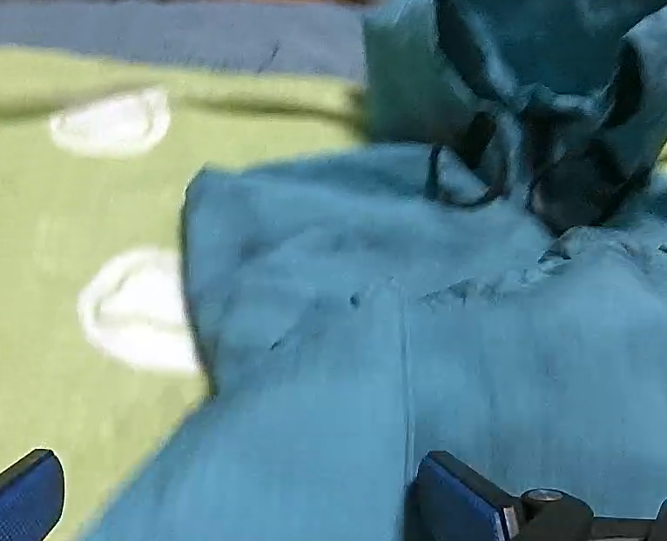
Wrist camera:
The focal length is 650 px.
How far is the surface at [647, 67] from where the picture was taken in cm? 42.0
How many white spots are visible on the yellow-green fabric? There are two white spots visible on the yellow-green fabric.
I need to know which of the surface at [221, 322] and the spot at [62, 20] is farther from the camera. spot at [62, 20]
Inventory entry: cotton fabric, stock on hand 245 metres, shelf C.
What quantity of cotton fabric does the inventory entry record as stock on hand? The entry records 245 metres of cotton fabric as stock on hand.
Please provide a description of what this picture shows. The picture shows crumpled blue-teal fabric lying on a yellow-green cloth with white spots, with parts of a gripper visible along the bottom edge.
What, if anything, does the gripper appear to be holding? The gripper does not appear to be holding anything, as its jaws are apart.
